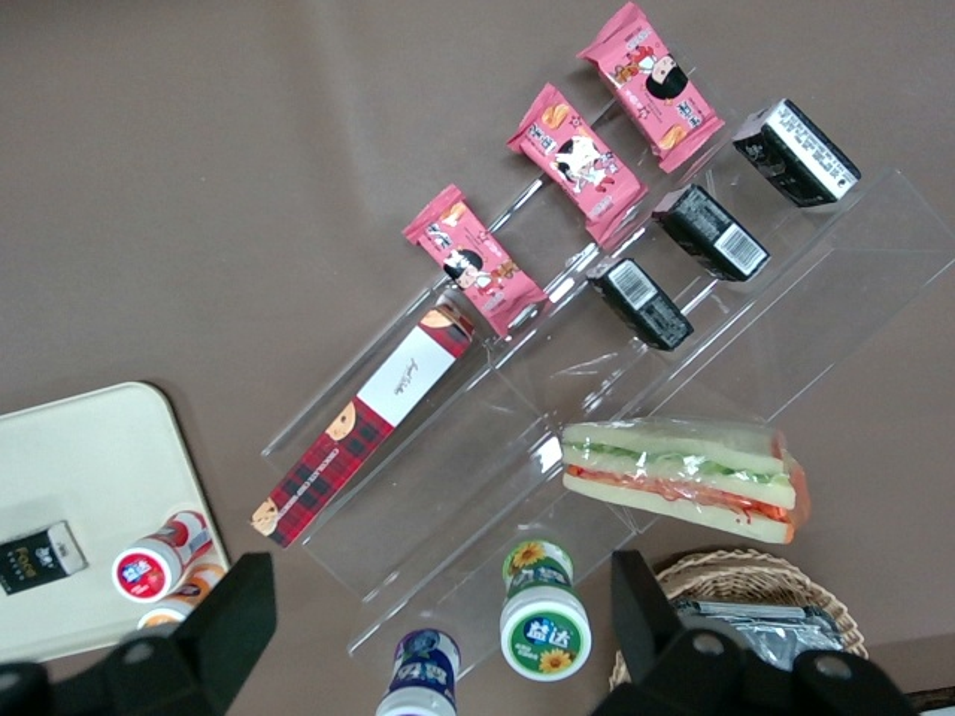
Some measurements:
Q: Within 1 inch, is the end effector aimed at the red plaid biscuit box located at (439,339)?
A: No.
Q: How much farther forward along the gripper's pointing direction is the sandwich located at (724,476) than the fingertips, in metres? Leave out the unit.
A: 0.161
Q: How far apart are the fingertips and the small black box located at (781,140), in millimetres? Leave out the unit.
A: 358
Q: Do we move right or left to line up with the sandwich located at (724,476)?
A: right
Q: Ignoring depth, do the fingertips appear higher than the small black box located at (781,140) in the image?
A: No.
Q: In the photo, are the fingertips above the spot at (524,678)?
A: Yes.
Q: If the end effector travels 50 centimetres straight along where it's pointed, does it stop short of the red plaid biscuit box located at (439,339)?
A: No.
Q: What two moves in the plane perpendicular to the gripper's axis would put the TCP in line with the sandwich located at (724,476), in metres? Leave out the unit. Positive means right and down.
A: 0.142, 0.033
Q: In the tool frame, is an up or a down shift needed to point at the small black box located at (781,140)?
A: up
